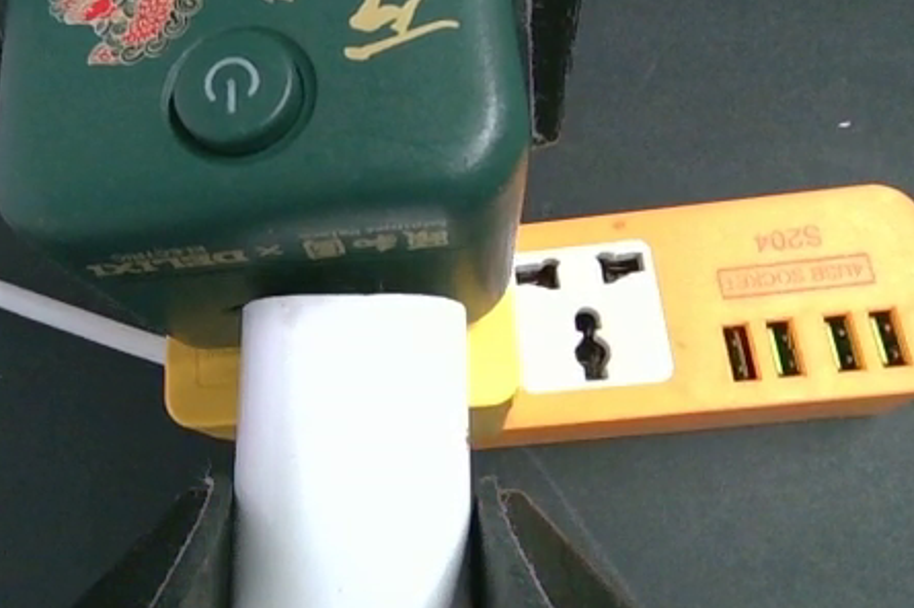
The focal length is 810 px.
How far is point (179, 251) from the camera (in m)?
0.085
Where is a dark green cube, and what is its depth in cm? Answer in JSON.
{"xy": [265, 29], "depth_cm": 8.5}
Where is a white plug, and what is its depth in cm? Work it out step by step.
Location: (348, 401)
Edges: (237, 501), (471, 501)
Apparent size = 471 - 237 = 234 px
Actual size ~ 2.6 cm
Depth = focal length * actual size / apparent size = 810 * 2.6 / 234 = 9.0 cm
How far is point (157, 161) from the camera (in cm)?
8.2
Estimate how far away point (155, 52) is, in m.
0.087
